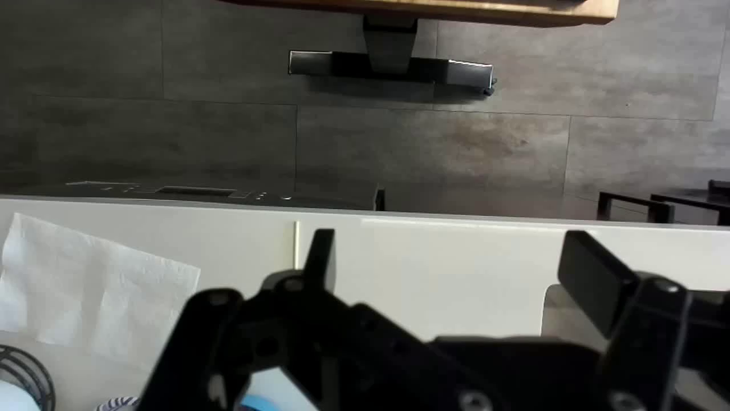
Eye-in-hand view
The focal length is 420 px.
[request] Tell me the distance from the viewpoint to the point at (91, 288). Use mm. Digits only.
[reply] 615
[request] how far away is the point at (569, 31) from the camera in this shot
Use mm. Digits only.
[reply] 1347
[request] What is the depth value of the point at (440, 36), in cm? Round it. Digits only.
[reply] 136
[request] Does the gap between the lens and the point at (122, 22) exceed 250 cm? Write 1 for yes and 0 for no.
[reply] 0
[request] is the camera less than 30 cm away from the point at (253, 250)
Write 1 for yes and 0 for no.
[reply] 0
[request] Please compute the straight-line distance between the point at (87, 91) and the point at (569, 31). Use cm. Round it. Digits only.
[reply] 162
